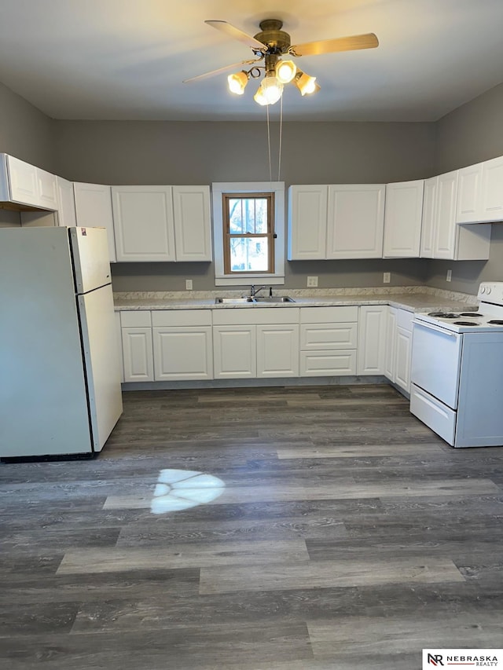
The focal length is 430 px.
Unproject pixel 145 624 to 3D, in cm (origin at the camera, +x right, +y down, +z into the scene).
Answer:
(-41, 111, 164)

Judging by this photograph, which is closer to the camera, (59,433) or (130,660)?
(130,660)

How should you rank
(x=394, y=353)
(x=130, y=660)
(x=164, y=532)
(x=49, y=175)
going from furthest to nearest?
(x=394, y=353)
(x=49, y=175)
(x=164, y=532)
(x=130, y=660)

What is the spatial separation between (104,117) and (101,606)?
13.4 feet

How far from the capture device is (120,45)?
2.69 meters

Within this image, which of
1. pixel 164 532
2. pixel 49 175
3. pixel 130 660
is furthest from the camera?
pixel 49 175

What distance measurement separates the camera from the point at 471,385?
293 centimetres

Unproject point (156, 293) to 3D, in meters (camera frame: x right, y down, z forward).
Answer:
(-1.01, -0.44, 4.54)

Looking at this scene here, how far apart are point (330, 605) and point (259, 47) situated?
270 cm

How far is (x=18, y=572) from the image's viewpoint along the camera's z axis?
1.91 m

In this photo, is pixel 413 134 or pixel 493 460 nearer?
pixel 493 460

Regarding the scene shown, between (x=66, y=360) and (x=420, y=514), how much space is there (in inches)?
91.4

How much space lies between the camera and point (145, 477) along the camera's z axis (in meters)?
2.69

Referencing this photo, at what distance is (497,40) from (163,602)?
3598 mm

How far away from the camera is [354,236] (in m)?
4.27

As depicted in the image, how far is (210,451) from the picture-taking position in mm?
3029

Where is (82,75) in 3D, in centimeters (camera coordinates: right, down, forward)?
(-124, -190, 313)

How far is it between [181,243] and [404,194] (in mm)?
2218

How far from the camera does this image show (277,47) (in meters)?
2.41

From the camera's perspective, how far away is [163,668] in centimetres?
146

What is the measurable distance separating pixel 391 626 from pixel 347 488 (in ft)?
3.09

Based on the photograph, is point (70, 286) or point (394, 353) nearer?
point (70, 286)

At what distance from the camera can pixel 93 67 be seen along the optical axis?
298cm
